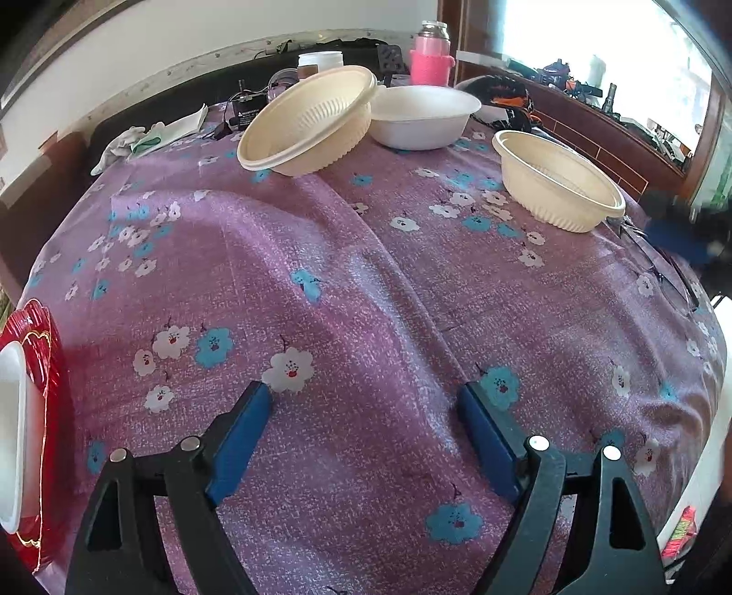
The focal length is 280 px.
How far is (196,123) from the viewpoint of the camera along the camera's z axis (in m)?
0.412

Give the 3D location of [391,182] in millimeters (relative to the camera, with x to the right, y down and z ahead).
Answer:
(23, -111, 230)

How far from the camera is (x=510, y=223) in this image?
0.200 m

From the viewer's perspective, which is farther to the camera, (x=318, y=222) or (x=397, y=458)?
(x=318, y=222)

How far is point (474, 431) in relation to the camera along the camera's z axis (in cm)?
9.5

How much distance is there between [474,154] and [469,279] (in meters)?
0.214

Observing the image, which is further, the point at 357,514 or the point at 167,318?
the point at 167,318

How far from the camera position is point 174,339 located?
0.442ft

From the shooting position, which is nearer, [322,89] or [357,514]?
[357,514]

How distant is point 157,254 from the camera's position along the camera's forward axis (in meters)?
0.181

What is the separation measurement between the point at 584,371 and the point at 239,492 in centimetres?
18.6

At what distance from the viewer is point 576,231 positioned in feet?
0.644

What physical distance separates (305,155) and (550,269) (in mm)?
202

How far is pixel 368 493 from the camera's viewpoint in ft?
0.308

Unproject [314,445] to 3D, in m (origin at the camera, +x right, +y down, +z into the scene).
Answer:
(-0.021, 0.057, 0.106)

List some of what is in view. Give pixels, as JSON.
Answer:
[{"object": "glasses", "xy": [663, 270]}]

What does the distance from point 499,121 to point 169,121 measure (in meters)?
1.529

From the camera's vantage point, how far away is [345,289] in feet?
0.462
